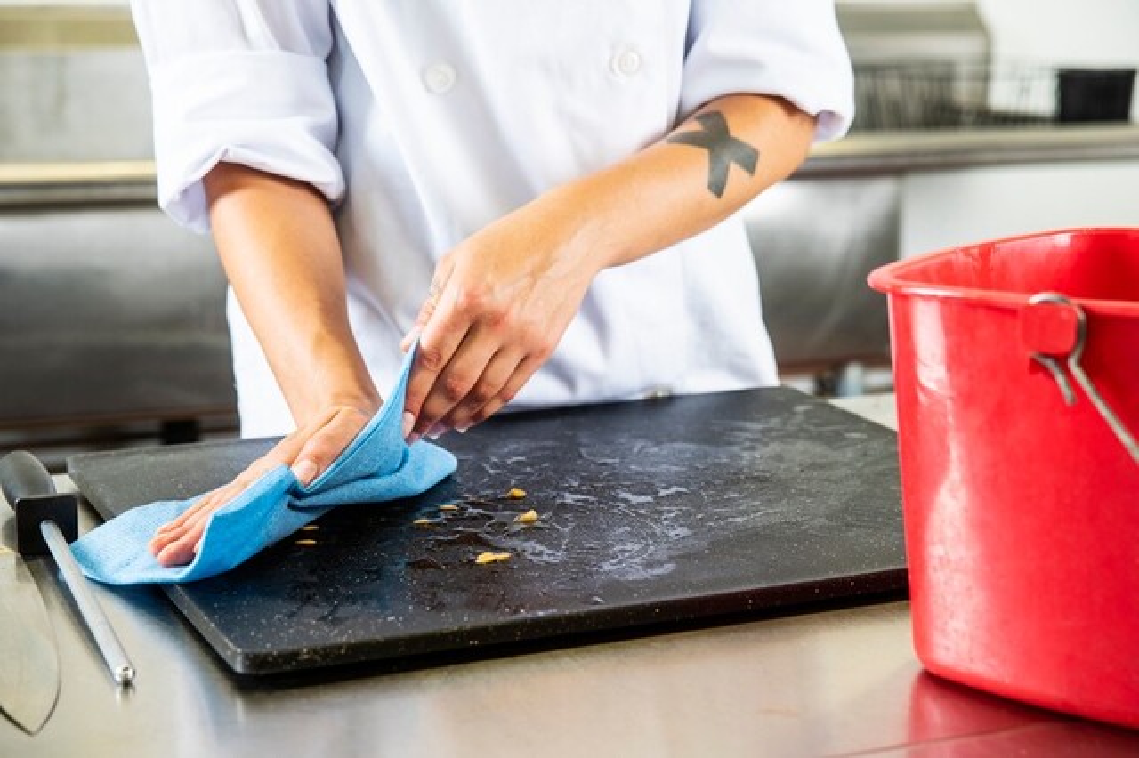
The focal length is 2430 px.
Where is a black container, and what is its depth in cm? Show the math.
Location: (1095, 95)
Opposite edges: (1058, 96), (1130, 93)
Span in the image = √((1130 - 1058)² + (96 - 93)²) = 72 px
Actual span ≈ 11.4 cm
Distance = focal length × actual span / span in the image = 2430 × 11.4 / 72 = 384.8 cm
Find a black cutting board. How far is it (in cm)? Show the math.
Location: (581, 552)
Opposite edges: (104, 516), (894, 495)
Span in the image = √((894 - 104)² + (516 - 495)²) = 790 px
Actual span ≈ 52.8 cm
Distance = focal length × actual span / span in the image = 2430 × 52.8 / 790 = 162.4 cm
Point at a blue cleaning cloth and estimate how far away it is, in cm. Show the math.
Location: (271, 504)
Opposite edges: (86, 572), (438, 447)
Span in the image = √((438 - 86)² + (572 - 447)²) = 374 px
Actual span ≈ 25.2 cm
Distance = focal length × actual span / span in the image = 2430 × 25.2 / 374 = 163.7 cm
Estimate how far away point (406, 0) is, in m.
2.00
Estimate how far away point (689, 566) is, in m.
1.55
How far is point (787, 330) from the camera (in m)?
3.50
